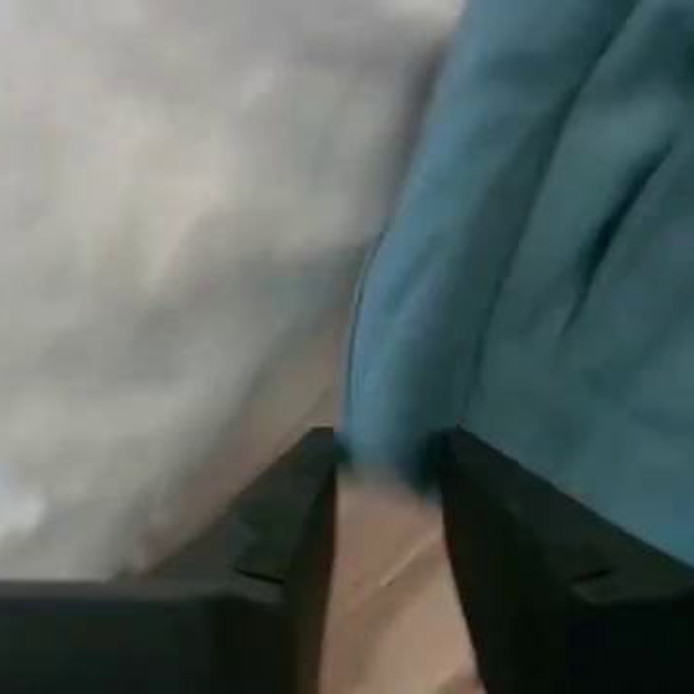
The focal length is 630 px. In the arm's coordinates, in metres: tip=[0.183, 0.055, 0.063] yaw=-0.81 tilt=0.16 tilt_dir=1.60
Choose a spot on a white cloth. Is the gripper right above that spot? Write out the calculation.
White cloth: pixel (6, 290)
Spot straight below the gripper: (396, 454)
Offset right in the picture: about -0.076 m
Offset up in the picture: about 0.028 m
Picture right, in the arm's axes = (cos(yaw), sin(yaw)) = (cos(-0.81), sin(-0.81)) = (0.689, -0.724)
Picture up, in the arm's axes = (-sin(yaw), cos(yaw)) = (0.724, 0.689)
Move = offset right * picture right + offset up * picture up = -0.076 * (0.689, -0.724) + 0.028 * (0.724, 0.689) = (-0.032, 0.074) m
Goal = tip + move = (0.183, 0.055) + (-0.032, 0.074) = (0.151, 0.129) m
Length of the move = sqrt((-0.032)^2 + 0.074^2) = 0.081 m
Lined up (within 0.02 m)? 0.081 >= 0.02, so no
